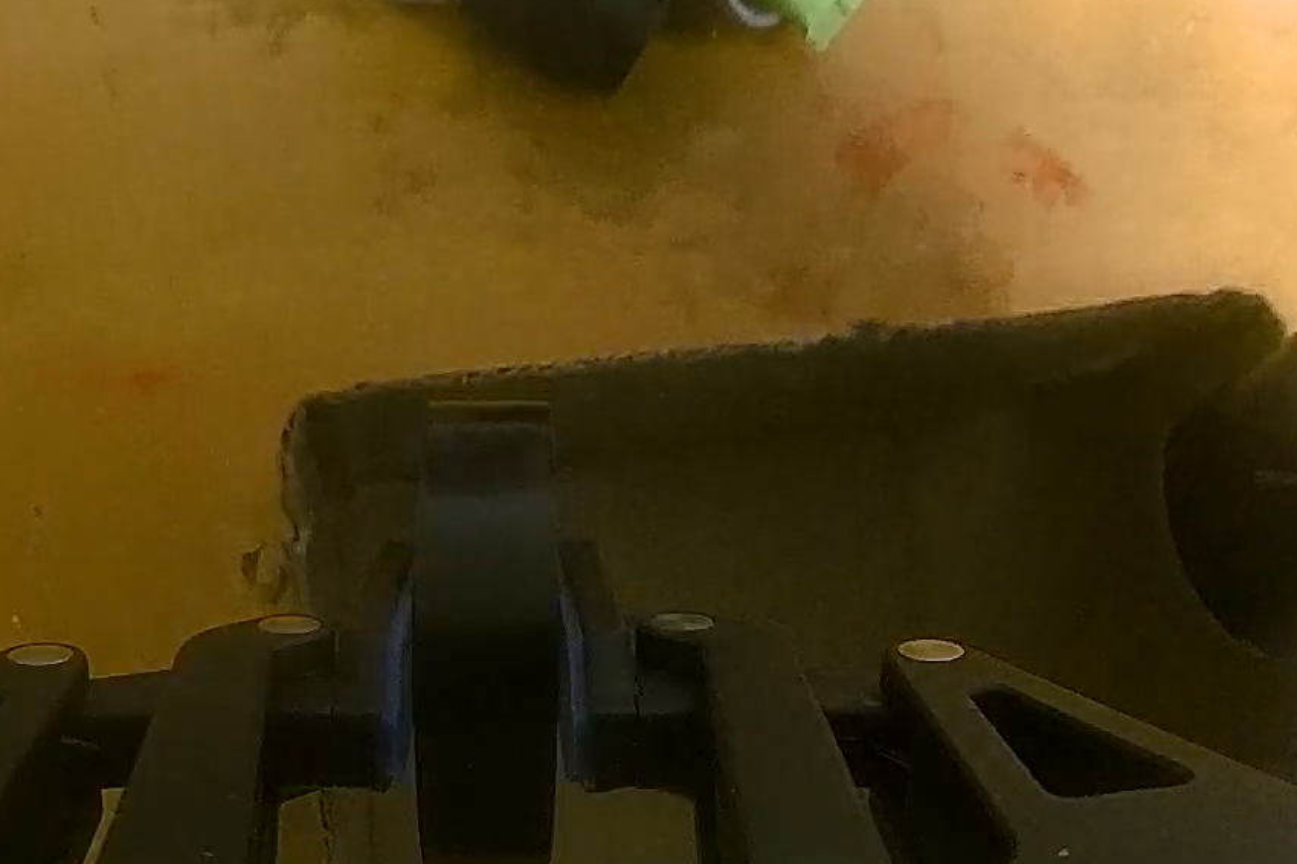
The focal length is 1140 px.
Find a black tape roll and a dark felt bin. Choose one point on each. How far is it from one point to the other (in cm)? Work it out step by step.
Black tape roll: at (485, 638), depth ≈ 11.0 cm
Dark felt bin: at (882, 486), depth ≈ 27.2 cm
Difference across the image ≈ 10.0 cm
Depth difference = 27.2 - 11.0 = 16.2 cm
Straight-line distance = sqrt(difference across the image^2 + depth difference^2) = sqrt(10.0^2 + 16.2^2) = 19.0 cm
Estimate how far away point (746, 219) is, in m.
0.303
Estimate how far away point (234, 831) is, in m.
0.067
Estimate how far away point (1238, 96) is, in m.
0.354
